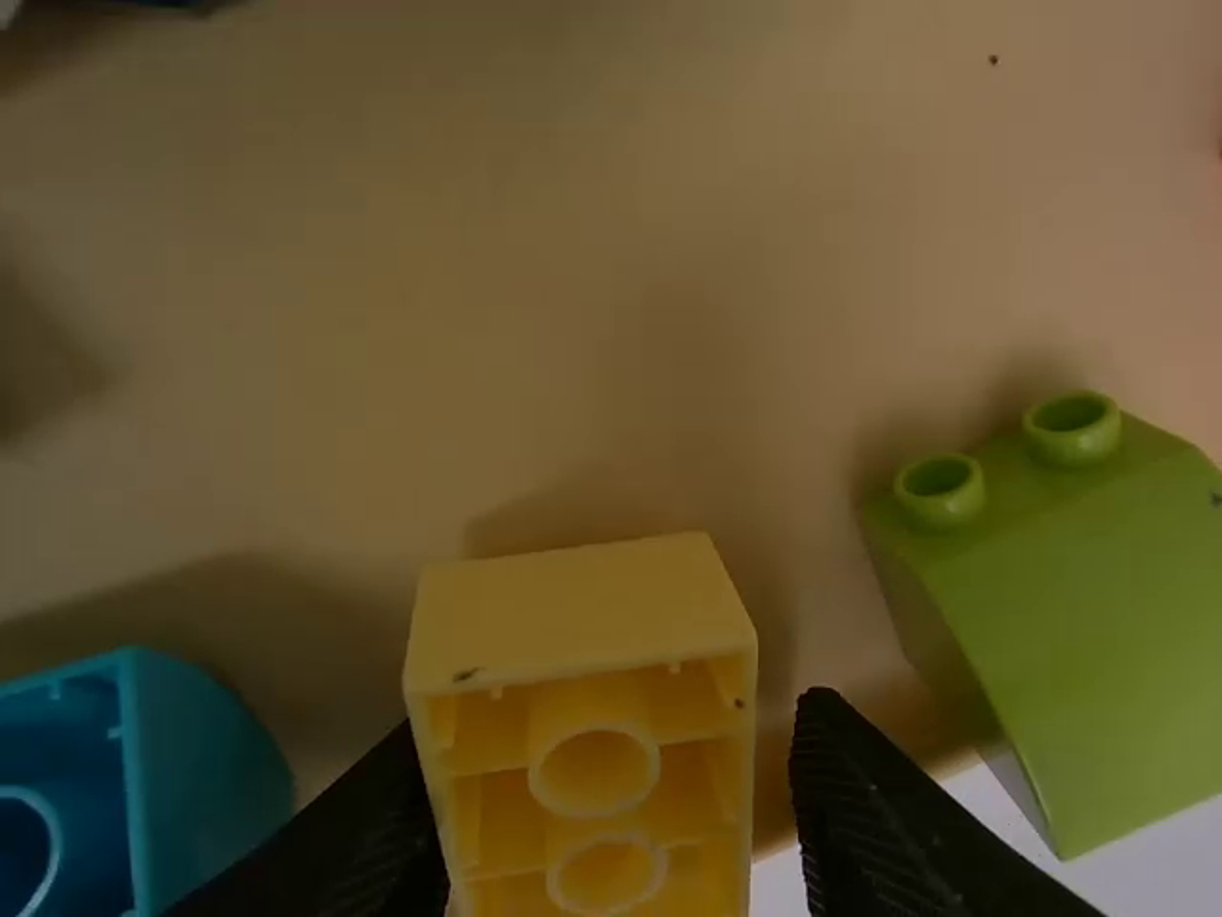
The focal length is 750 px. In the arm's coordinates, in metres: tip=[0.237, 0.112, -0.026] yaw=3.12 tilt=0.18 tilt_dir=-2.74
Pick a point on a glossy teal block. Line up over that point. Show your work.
Glossy teal block: pixel (212, 782)
Where the gripper would land: (631, 736)
Offset right in the picture ≈ -0.044 m
Offset up in the picture ≈ 0.011 m (as if seen from straight overhead; perspective puts the point's pixel below the landing spot)
Picture right, in the arm's axes = (cos(yaw), sin(yaw)) = (cos(3.12), sin(3.12)) = (-1.000, 0.022)
Picture up, in the arm's axes = (-sin(yaw), cos(yaw)) = (-0.022, -1.000)
Move = offset right * picture right + offset up * picture up = -0.044 * (-1.000, 0.022) + 0.011 * (-0.022, -1.000) = (0.044, -0.012) m
Goal = tip + move = (0.237, 0.112) + (0.044, -0.012) = (0.281, 0.100) m
Length of the move = sqrt(0.044^2 + (-0.012)^2) = 0.046 m
Lined up to begin with (within 0.02 m)? 0.046 >= 0.02, so no
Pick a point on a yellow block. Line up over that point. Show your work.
Yellow block: pixel (583, 610)
Where the gripper would land: (631, 736)
Offset right in the picture ≈ -0.007 m
Offset up in the picture ≈ 0.027 m
Picture right, in the arm's axes = (cos(yaw), sin(yaw)) = (cos(3.12), sin(3.12)) = (-1.000, 0.022)
Picture up, in the arm's axes = (-sin(yaw), cos(yaw)) = (-0.022, -1.000)
Move = offset right * picture right + offset up * picture up = -0.007 * (-1.000, 0.022) + 0.027 * (-0.022, -1.000) = (0.006, -0.027) m
Goal = tip + move = (0.237, 0.112) + (0.006, -0.027) = (0.243, 0.085) m
Length of the move = sqrt(0.006^2 + (-0.027)^2) = 0.028 m
Lined up to begin with (within 0.02 m)? 0.028 >= 0.02, so no
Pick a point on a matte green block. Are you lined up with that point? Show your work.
Matte green block: pixel (1125, 610)
Where the gripper would land: (631, 736)
Offset right in the picture ≈ 0.044 m
Offset up in the picture ≈ 0.027 m
Picture right, in the arm's axes = (cos(yaw), sin(yaw)) = (cos(3.12), sin(3.12)) = (-1.000, 0.022)
Picture up, in the arm's axes = (-sin(yaw), cos(yaw)) = (-0.022, -1.000)
Move = offset right * picture right + offset up * picture up = 0.044 * (-1.000, 0.022) + 0.027 * (-0.022, -1.000) = (-0.045, -0.026) m
Goal = tip + move = (0.237, 0.112) + (-0.045, -0.026) = (0.192, 0.086) m
Length of the move = sqrt((-0.045)^2 + (-0.026)^2) = 0.052 m
Lined up (within 0.02 m)? 0.052 >= 0.02, so no
